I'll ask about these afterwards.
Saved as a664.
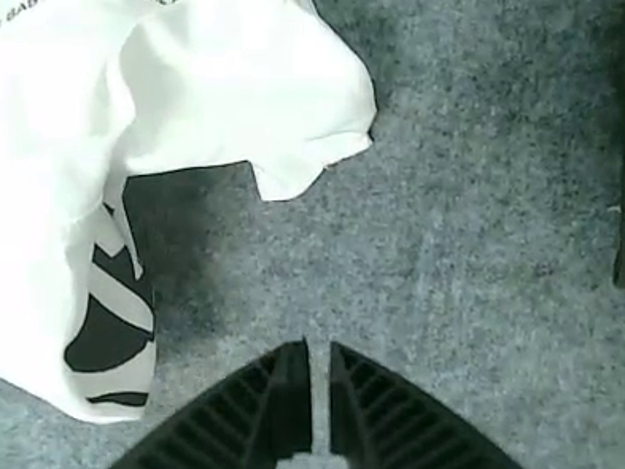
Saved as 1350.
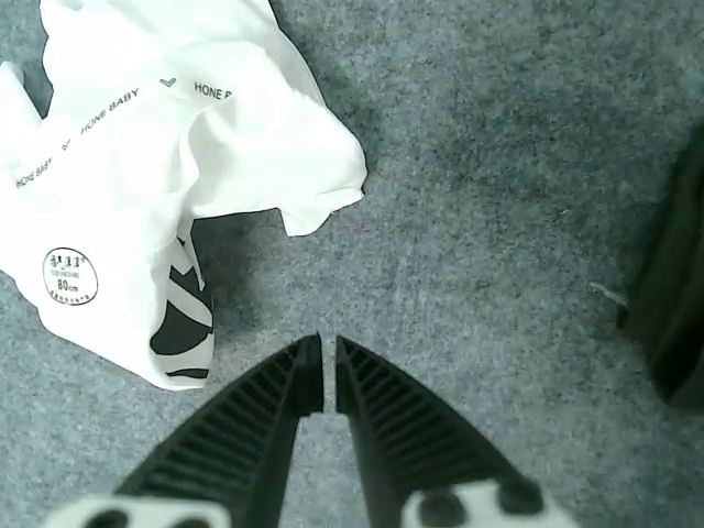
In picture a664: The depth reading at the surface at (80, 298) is 7 inches.
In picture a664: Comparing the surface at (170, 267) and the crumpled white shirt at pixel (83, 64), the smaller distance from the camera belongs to the crumpled white shirt at pixel (83, 64).
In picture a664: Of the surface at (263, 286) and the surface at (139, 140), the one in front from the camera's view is the surface at (139, 140).
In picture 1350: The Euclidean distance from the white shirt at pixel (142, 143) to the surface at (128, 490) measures 5 inches.
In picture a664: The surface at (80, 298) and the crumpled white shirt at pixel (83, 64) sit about 2 inches from each other.
